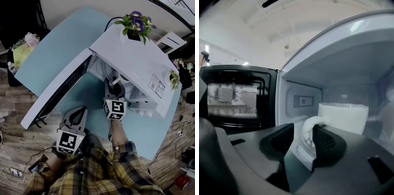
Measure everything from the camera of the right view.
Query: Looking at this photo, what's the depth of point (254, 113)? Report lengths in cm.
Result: about 17.7 centimeters
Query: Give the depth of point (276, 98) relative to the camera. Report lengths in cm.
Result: about 19.2 centimeters
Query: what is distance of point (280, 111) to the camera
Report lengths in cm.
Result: about 19.4 centimeters
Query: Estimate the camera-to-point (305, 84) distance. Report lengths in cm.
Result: about 25.9 centimeters
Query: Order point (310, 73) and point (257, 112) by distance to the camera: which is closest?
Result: point (310, 73)
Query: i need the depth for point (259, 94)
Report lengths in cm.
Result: about 17.9 centimeters
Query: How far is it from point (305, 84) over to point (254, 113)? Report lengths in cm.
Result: about 23.6 centimeters
